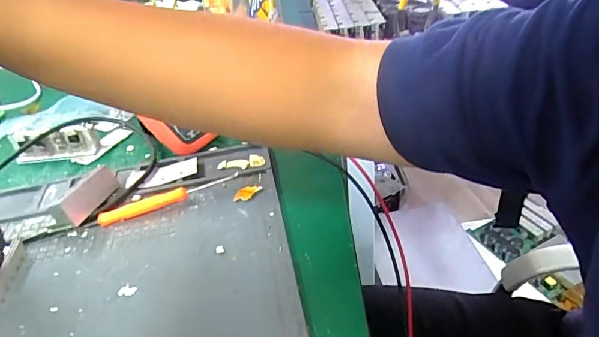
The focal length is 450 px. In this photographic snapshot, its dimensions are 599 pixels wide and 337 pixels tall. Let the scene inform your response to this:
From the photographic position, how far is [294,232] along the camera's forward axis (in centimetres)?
36.6

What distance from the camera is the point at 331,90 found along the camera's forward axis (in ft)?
0.968

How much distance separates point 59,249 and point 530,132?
36.8 cm

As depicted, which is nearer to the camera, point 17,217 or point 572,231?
point 572,231

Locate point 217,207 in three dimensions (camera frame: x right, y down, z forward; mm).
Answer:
(-73, 35, 400)

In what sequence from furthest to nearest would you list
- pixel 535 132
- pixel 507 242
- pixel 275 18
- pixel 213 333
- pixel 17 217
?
pixel 507 242 → pixel 275 18 → pixel 17 217 → pixel 213 333 → pixel 535 132

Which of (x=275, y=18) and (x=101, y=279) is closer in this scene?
(x=101, y=279)

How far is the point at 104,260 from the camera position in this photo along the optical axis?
0.358 meters

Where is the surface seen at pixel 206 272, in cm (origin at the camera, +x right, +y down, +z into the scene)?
(-7.1, 7.9, 33.9)

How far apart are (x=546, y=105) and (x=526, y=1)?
585 mm

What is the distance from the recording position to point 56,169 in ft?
1.595

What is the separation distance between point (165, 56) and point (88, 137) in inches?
10.65

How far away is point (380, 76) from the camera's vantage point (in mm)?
283

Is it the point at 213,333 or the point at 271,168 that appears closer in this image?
the point at 213,333

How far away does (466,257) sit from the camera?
945mm

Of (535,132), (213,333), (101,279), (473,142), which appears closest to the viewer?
(535,132)

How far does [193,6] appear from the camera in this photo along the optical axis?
94.0 cm

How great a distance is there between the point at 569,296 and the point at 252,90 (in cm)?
91.0

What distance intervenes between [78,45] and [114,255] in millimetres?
183

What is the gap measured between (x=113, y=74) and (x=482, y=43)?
0.217 meters

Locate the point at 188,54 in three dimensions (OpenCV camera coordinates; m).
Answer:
(-0.066, -0.068, 0.267)

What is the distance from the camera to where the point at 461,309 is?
0.531 m

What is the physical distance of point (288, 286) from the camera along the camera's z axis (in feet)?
1.044
